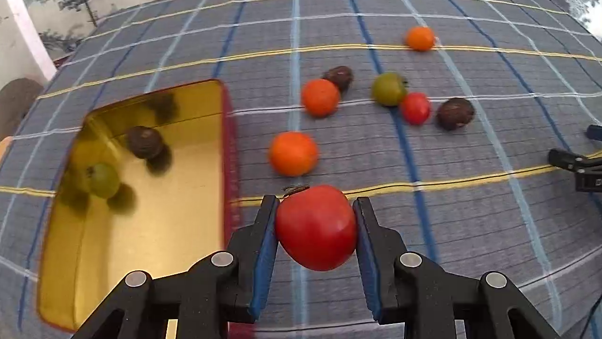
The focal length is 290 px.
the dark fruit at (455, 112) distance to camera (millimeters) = 256
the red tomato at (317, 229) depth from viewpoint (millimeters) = 95
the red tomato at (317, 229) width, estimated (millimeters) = 29
